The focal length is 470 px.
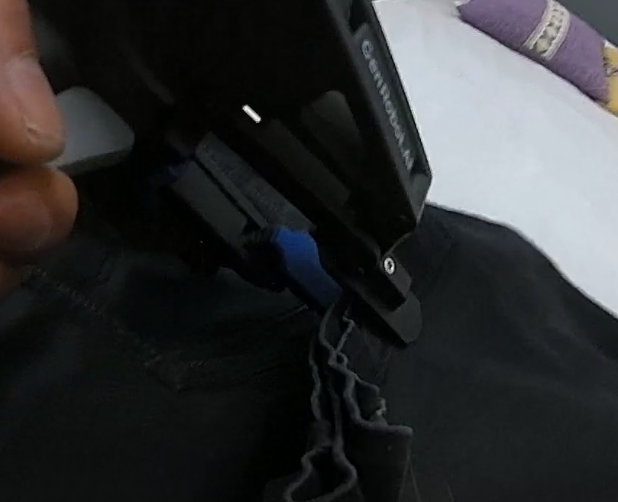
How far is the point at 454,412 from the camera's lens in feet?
0.540

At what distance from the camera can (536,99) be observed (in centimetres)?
64.2

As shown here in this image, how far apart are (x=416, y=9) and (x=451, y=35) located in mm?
160

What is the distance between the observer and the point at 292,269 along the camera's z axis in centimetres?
16.1

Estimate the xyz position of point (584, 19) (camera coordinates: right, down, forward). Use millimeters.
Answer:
(1003, -923, 1399)

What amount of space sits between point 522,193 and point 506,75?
1.419 feet

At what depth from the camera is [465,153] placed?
1.285 ft

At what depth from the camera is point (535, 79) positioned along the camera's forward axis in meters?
0.769

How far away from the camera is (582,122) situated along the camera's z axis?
2.161 ft

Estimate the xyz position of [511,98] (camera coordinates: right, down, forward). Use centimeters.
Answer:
(27.4, -21.9, 58.6)

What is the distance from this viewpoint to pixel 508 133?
46.9cm

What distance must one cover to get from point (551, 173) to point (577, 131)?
9.88 inches

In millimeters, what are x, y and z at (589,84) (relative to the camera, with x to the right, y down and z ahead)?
(660, -430, 941)

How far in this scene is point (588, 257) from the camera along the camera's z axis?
1.092 ft

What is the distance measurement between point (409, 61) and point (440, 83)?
0.182ft

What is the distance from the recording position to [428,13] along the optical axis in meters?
0.899
